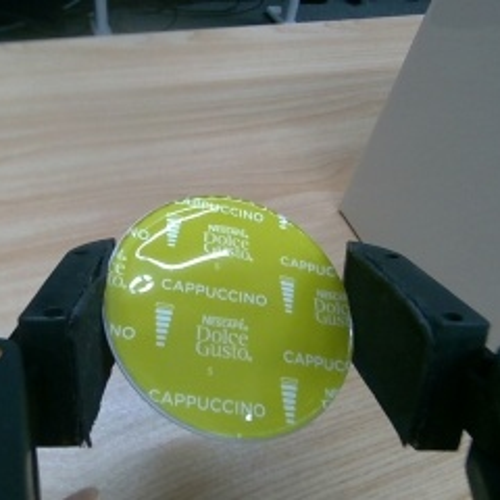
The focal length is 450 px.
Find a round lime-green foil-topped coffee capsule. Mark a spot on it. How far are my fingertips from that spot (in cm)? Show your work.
Where the fingertips would meet: at (224, 280), depth ≈ 11.4 cm
Round lime-green foil-topped coffee capsule: at (230, 317), depth ≈ 7.8 cm
Forward = object depth − fingertip depth = 7.8 − 11.4 = -3.6 cm
Right of the fingertips ≈ -0.2 cm
Down from the fingertips ≈ 0.4 cm
Straight-line distance = √(forward² + right² + down²) = √((-3.6)² + (-0.2)² + 0.4²) = 3.6 cm
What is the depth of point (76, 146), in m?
0.247
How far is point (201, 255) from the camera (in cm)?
8.2
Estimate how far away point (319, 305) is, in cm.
8.5
